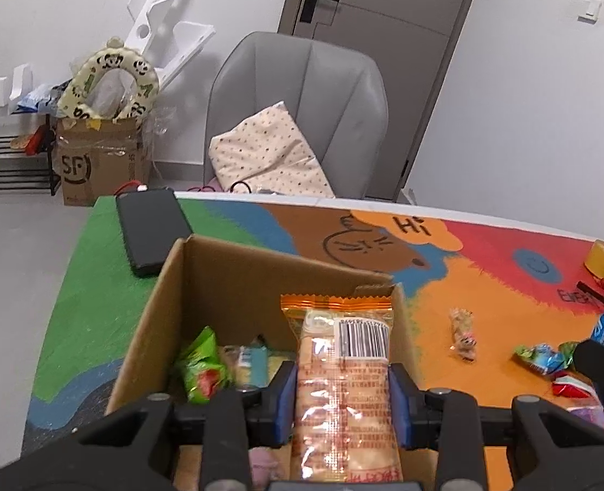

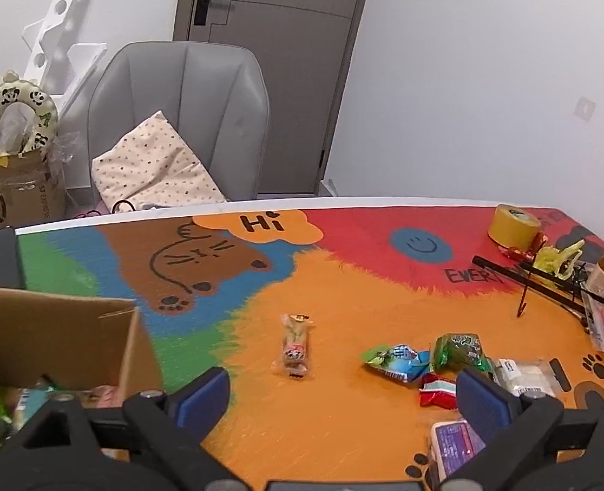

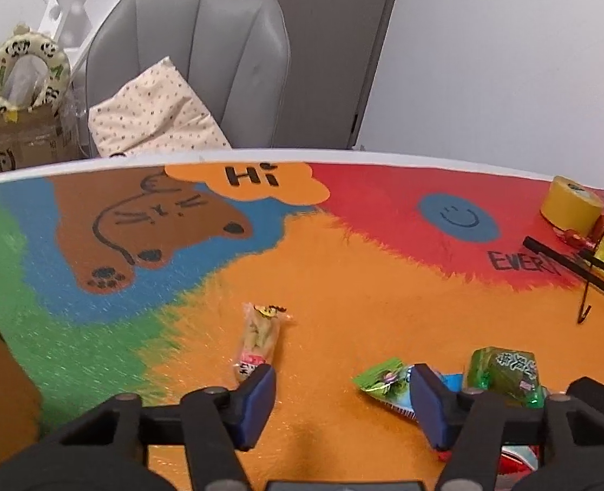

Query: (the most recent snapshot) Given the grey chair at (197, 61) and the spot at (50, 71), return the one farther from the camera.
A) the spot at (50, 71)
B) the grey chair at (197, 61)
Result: A)
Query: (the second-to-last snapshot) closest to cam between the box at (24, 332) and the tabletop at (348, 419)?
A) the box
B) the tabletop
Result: A)
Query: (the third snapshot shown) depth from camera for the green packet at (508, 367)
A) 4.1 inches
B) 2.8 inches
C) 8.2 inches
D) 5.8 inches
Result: C)
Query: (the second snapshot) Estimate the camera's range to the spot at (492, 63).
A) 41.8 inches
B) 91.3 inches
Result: A)
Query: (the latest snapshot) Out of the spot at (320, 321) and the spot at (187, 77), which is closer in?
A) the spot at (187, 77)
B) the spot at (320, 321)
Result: B)
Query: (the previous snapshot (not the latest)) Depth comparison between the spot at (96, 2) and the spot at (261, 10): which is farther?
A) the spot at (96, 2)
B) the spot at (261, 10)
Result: B)
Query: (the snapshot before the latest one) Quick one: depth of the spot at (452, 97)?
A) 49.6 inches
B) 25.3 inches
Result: A)
